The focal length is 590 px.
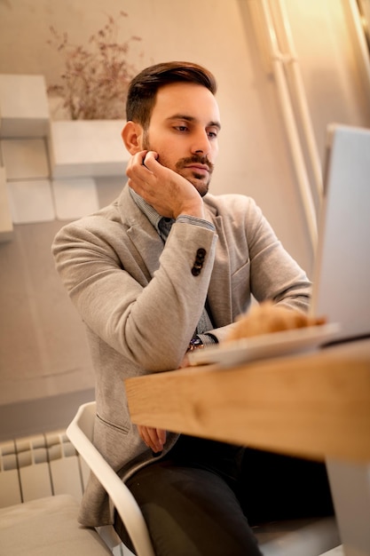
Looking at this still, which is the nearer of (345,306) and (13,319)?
(345,306)

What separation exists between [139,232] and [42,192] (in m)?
0.93

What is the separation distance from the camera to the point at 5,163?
2158 mm

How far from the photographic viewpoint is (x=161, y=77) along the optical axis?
1.53m

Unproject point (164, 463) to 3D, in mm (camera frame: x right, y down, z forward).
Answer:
(-41, 373, 1188)

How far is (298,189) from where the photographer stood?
2.62 meters

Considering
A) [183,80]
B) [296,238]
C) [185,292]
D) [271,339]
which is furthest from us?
[296,238]

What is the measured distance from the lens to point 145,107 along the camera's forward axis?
158 cm

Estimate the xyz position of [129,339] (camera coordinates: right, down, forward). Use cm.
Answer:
(-10, 11, 109)

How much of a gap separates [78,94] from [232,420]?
193 cm

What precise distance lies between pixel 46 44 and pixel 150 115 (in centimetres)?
99

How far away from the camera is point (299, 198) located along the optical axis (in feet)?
8.59

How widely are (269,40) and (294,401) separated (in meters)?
2.37

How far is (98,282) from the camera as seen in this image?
1245mm

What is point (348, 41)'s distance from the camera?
2.82 m

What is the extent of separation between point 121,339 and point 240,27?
200cm

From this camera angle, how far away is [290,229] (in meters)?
2.58

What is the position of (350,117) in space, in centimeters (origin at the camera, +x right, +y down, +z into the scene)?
(78, -75, 276)

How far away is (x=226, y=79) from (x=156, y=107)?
3.79 feet

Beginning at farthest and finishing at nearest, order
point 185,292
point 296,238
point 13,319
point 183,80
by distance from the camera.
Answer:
point 296,238, point 13,319, point 183,80, point 185,292

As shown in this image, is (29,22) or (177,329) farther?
(29,22)

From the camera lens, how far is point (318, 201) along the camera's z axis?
8.70 ft

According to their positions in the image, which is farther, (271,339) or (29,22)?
(29,22)
